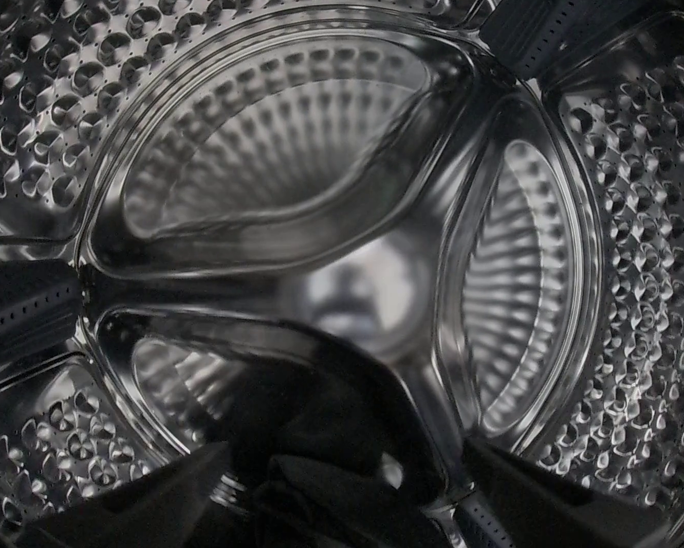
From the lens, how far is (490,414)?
0.217 metres

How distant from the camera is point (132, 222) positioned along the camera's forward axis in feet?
0.639

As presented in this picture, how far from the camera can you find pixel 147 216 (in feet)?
0.654

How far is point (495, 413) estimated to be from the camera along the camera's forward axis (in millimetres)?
215

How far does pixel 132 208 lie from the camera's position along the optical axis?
196 mm

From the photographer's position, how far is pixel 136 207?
0.198m
